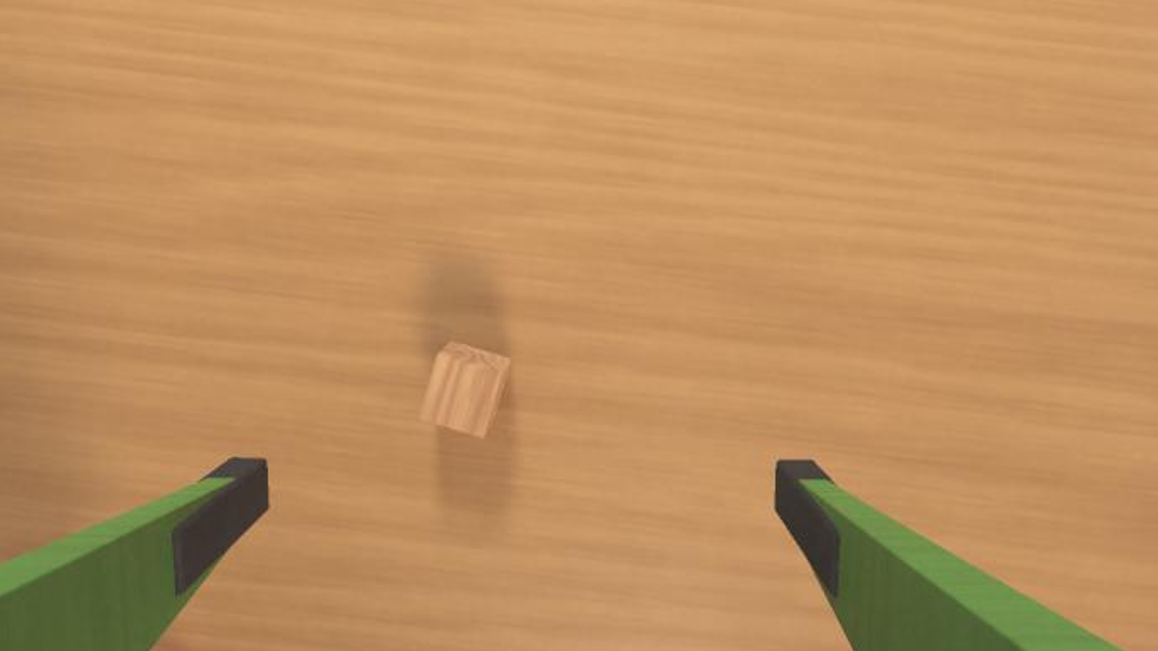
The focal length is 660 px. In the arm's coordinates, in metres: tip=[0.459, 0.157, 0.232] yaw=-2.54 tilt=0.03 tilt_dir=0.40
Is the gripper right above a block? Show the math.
Block: pixel (464, 388)
Going straight down, the gripper lands at: (558, 343)
Gap right in the picture ≈ -0.033 m
Gap up in the picture ≈ -0.011 m
Picture right, in the arm's axes = (cos(yaw), sin(yaw)) = (cos(-2.54), sin(-2.54)) = (-0.824, -0.566)
Picture up, in the arm's axes = (-sin(yaw), cos(yaw)) = (0.566, -0.824)
Move = gap right × picture right + gap up × picture up = -0.033 × (-0.824, -0.566) + (-0.011) × (0.566, -0.824) = (0.021, 0.028) m
Target = tip + move = (0.459, 0.157) + (0.021, 0.028) = (0.480, 0.185) m
Length of the move = √(0.021² + 0.028²) = 0.035 m
Lined up (within 0.02 m)? 0.035 ≥ 0.02, so no
